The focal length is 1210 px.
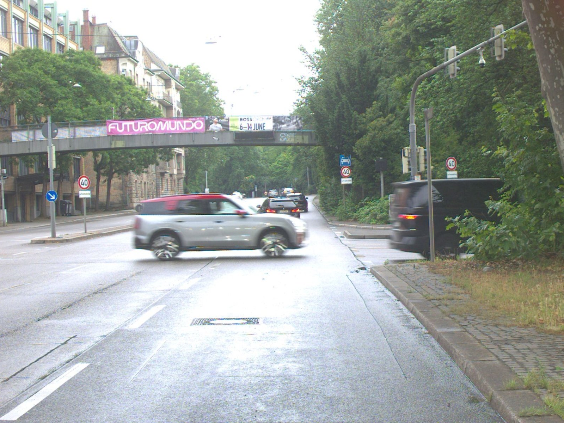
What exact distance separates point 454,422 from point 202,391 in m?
2.26

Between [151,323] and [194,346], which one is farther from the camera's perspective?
[151,323]

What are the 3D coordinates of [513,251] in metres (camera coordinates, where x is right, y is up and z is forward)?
(4.24, -0.74, 22.17)

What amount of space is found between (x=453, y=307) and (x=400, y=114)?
46244 mm

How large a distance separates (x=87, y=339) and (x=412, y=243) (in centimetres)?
1435

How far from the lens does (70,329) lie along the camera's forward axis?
14201 millimetres

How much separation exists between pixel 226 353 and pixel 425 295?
5.54 meters

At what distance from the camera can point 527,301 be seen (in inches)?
576

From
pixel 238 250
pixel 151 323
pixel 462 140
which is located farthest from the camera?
pixel 462 140

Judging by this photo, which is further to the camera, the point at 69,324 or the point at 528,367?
the point at 69,324

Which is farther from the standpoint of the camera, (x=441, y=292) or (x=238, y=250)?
(x=238, y=250)

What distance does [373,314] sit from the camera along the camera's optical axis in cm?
1524

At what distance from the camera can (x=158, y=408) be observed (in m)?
8.66

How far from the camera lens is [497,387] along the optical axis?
29.6 feet

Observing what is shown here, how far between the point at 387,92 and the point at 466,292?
185ft

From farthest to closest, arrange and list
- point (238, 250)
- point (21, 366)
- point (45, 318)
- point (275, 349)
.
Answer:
point (238, 250) > point (45, 318) > point (275, 349) > point (21, 366)

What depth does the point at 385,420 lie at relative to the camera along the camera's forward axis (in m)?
8.16

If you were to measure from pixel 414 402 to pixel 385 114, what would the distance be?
5344 centimetres

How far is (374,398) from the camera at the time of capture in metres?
9.20

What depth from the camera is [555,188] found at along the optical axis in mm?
22476

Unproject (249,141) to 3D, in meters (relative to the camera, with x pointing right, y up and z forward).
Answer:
(-2.02, 4.28, 74.98)

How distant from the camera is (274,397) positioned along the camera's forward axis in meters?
9.17

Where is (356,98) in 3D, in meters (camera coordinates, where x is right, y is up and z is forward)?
(3.84, 5.77, 62.07)
